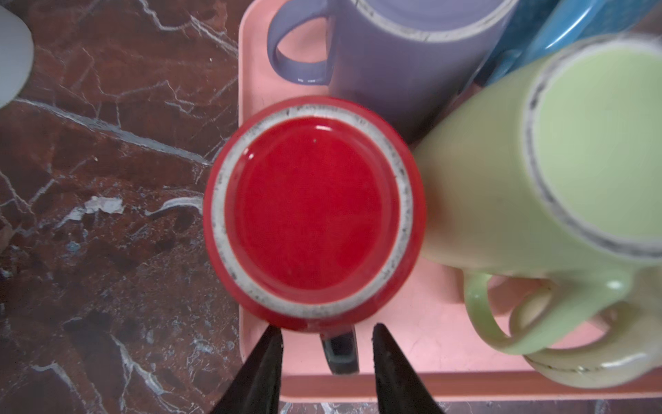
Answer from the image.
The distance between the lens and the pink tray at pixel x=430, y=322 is 0.15 meters.
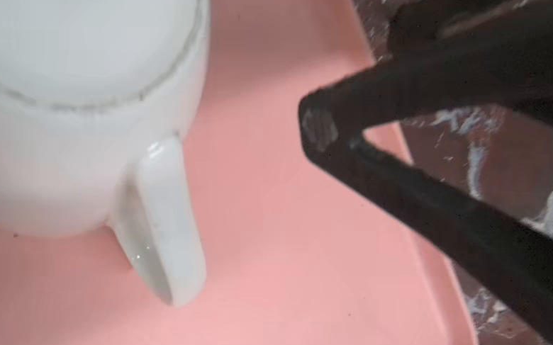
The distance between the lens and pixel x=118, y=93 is 0.08 meters.
